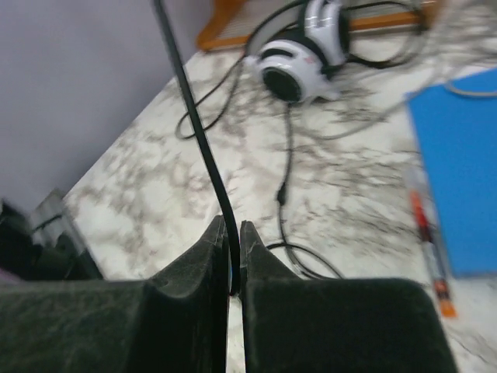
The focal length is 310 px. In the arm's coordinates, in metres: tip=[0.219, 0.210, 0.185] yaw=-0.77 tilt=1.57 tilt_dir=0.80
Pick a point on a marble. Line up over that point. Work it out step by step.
Marble: pixel (144, 203)
Spot straight below the gripper: (336, 322)
Offset right in the image ~ -0.280 m
Offset up in the image ~ 0.227 m
Image right, in the arm's axes = (cos(yaw), sin(yaw)) = (cos(-0.77), sin(-0.77)) = (0.718, -0.696)
Image up, in the arm's axes = (-sin(yaw), cos(yaw)) = (0.696, 0.718)
Move = offset right * image right + offset up * image up = -0.280 * (0.718, -0.696) + 0.227 * (0.696, 0.718) = (-0.043, 0.358) m
Target = tip + move = (0.219, 0.210) + (-0.043, 0.358) = (0.176, 0.568) m
Length of the move = sqrt((-0.043)**2 + 0.358**2) = 0.361 m
Already lined up (within 0.02 m)? 0.361 >= 0.02, so no
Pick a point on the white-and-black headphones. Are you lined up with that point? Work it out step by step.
White-and-black headphones: pixel (299, 47)
Spot straight below the gripper: (336, 322)
Offset right in the image ~ 0.038 m, ignoring height (the point only appears left of the landing spot because of the viewpoint)
Offset up in the image ~ 0.292 m
Image right, in the arm's axes = (cos(yaw), sin(yaw)) = (cos(-0.77), sin(-0.77)) = (0.718, -0.696)
Image up, in the arm's axes = (-sin(yaw), cos(yaw)) = (0.696, 0.718)
Move = offset right * image right + offset up * image up = 0.038 * (0.718, -0.696) + 0.292 * (0.696, 0.718) = (0.231, 0.183) m
Target = tip + move = (0.219, 0.210) + (0.231, 0.183) = (0.450, 0.393) m
Length of the move = sqrt(0.231**2 + 0.183**2) = 0.295 m
Lined up (within 0.02 m)? 0.295 >= 0.02, so no
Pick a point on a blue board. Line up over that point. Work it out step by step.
Blue board: pixel (456, 126)
Spot straight below the gripper: (336, 322)
Offset right in the image ~ 0.158 m
Offset up in the image ~ 0.160 m
Image right, in the arm's axes = (cos(yaw), sin(yaw)) = (cos(-0.77), sin(-0.77)) = (0.718, -0.696)
Image up, in the arm's axes = (-sin(yaw), cos(yaw)) = (0.696, 0.718)
Move = offset right * image right + offset up * image up = 0.158 * (0.718, -0.696) + 0.160 * (0.696, 0.718) = (0.225, 0.005) m
Target = tip + move = (0.219, 0.210) + (0.225, 0.005) = (0.444, 0.215) m
Length of the move = sqrt(0.225**2 + 0.005**2) = 0.225 m
Already lined up (within 0.02 m)? 0.225 >= 0.02, so no
